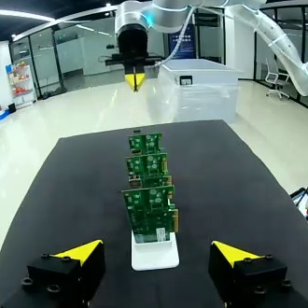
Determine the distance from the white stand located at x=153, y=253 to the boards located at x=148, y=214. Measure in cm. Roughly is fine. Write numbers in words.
ten centimetres
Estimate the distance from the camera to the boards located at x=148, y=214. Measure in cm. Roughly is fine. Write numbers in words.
twenty-six centimetres
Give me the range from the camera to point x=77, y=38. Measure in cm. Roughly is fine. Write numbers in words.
four hundred seventy-two centimetres
